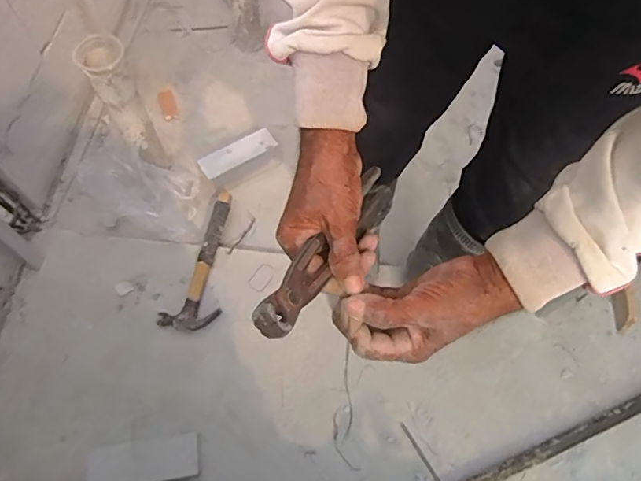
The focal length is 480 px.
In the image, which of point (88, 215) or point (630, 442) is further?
point (88, 215)

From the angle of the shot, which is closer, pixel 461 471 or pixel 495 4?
pixel 495 4

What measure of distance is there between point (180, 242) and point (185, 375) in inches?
12.45

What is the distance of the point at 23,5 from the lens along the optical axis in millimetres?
1028

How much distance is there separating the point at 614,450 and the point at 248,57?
4.508 ft

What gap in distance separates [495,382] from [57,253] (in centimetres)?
103.6

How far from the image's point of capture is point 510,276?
36.7cm

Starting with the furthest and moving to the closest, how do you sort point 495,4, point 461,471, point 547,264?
point 461,471, point 495,4, point 547,264

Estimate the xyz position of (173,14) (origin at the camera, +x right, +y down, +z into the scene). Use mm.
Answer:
(-474, -730, 1526)

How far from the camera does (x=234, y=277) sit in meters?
1.099

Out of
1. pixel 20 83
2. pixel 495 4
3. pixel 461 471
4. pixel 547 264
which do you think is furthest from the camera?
pixel 20 83

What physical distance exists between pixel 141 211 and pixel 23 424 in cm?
47.5

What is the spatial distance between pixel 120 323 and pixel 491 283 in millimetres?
901

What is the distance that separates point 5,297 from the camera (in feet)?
3.400

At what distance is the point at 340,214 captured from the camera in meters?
0.372

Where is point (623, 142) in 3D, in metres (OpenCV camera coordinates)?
(0.234, -0.076, 0.364)

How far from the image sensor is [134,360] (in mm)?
1020

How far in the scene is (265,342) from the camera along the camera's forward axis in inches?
39.98

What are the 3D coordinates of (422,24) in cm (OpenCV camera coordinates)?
(12.2, -25.7, 56.0)

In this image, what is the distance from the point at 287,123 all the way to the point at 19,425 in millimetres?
954

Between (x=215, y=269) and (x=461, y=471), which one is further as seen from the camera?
(x=215, y=269)

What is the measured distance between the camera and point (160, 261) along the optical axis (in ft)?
3.651

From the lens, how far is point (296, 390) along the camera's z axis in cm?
100.7
